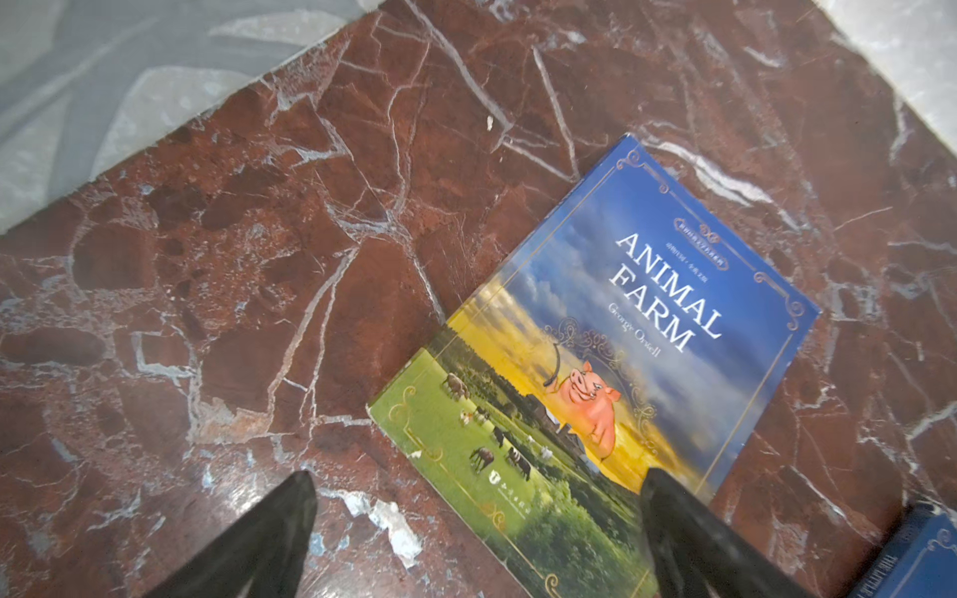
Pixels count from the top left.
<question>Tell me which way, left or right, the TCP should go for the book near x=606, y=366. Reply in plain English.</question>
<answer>To line up with the book near x=606, y=366, the gripper must shift right.</answer>
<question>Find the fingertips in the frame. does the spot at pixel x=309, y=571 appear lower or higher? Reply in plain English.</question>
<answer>In the frame, the spot at pixel x=309, y=571 appears lower than the fingertips.</answer>
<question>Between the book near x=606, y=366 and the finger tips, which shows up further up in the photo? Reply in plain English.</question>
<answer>The book near x=606, y=366 is further up in the photo.</answer>
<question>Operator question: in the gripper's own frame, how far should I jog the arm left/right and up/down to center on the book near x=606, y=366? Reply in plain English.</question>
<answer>In the tool frame, pointing the fingers straight at the book near x=606, y=366 calls for a shift of 69 mm right and 23 mm down.</answer>
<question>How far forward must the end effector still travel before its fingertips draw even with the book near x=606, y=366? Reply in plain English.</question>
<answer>For the fingertips to be even with the book near x=606, y=366, the arm must advance 81 mm.</answer>
